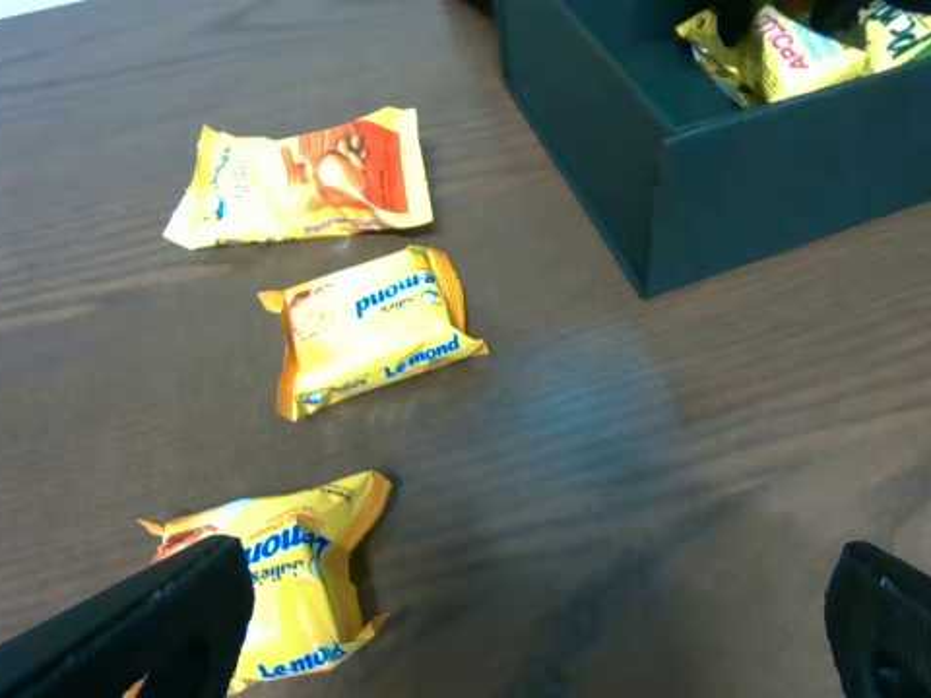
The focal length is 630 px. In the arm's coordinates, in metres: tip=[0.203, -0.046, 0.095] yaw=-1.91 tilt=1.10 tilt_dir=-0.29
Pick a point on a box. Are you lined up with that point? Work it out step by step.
Box: at (712, 183)
Going straight down, the gripper lands at: (558, 690)
Offset right in the image ~ 0.059 m
Offset up in the image ~ 0.149 m
Image right, in the arm's axes = (cos(yaw), sin(yaw)) = (cos(-1.91), sin(-1.91)) = (-0.333, -0.943)
Image up, in the arm's axes = (-sin(yaw), cos(yaw)) = (0.943, -0.333)
Move = offset right * image right + offset up * image up = 0.059 * (-0.333, -0.943) + 0.149 * (0.943, -0.333) = (0.121, -0.105) m
Goal = tip + move = (0.203, -0.046) + (0.121, -0.105) = (0.324, -0.151) m
Length of the move = sqrt(0.121**2 + (-0.105)**2) = 0.160 m
Lined up (within 0.02 m)? 0.160 >= 0.02, so no
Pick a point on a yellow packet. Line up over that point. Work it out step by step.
Yellow packet: at (328, 183)
Going straight down, the gripper lands at: (558, 690)
Offset right in the image ~ -0.098 m
Offset up in the image ~ 0.198 m
Image right, in the arm's axes = (cos(yaw), sin(yaw)) = (cos(-1.91), sin(-1.91)) = (-0.333, -0.943)
Image up, in the arm's axes = (-sin(yaw), cos(yaw)) = (0.943, -0.333)
Move = offset right * image right + offset up * image up = -0.098 * (-0.333, -0.943) + 0.198 * (0.943, -0.333) = (0.219, 0.026) m
Goal = tip + move = (0.203, -0.046) + (0.219, 0.026) = (0.422, -0.020) m
Length of the move = sqrt(0.219**2 + 0.026**2) = 0.221 m
Lined up before the move (within 0.02 m)? 0.221 >= 0.02, so no
